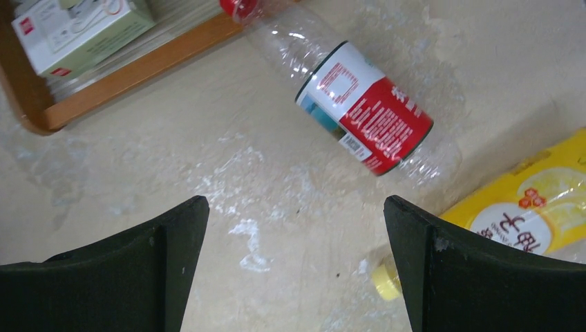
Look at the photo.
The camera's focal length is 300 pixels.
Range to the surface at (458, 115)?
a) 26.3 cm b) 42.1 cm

a)

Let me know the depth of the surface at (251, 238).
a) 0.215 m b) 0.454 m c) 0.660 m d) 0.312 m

d)

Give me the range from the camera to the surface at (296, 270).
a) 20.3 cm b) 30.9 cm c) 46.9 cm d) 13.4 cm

b)

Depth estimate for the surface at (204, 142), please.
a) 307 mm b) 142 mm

a)

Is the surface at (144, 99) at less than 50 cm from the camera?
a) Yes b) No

a)

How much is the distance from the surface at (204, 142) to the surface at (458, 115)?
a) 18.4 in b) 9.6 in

b)

